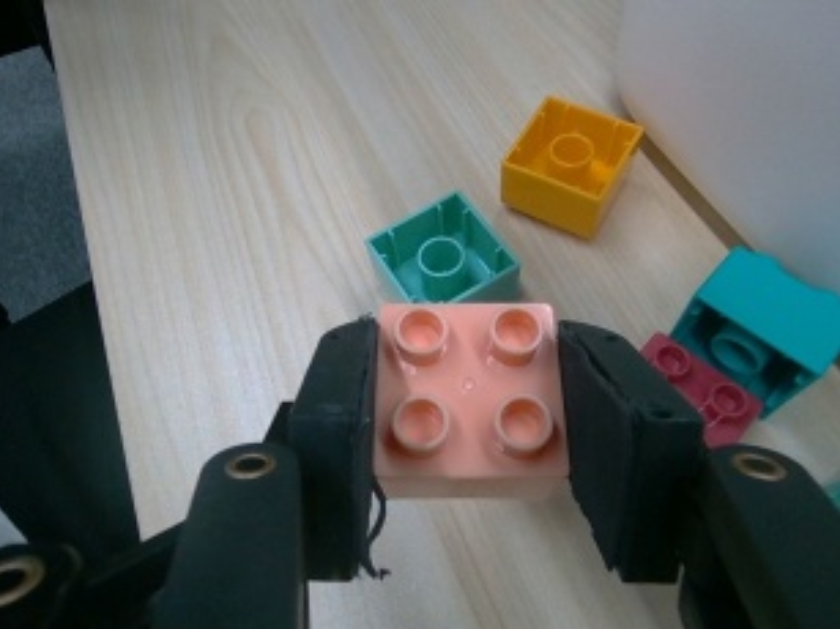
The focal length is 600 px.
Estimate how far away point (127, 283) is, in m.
0.198
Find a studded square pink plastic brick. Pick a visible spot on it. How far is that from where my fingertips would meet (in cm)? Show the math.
Where the fingertips would meet: pixel (462, 362), depth ~ 11.2 cm
Studded square pink plastic brick: pixel (466, 403), depth ~ 9.9 cm
Ahead = object depth - fingertip depth = 9.9 - 11.2 = -1.3 cm
Right of the fingertips ~ 0.0 cm
Down from the fingertips ~ 0.6 cm
Total distance = sqrt(ahead**2 + right**2 + down**2) = sqrt((-1.3)**2 + 0.0**2 + 0.6**2) = 1.4 cm
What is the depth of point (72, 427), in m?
0.251
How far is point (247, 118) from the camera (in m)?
0.228
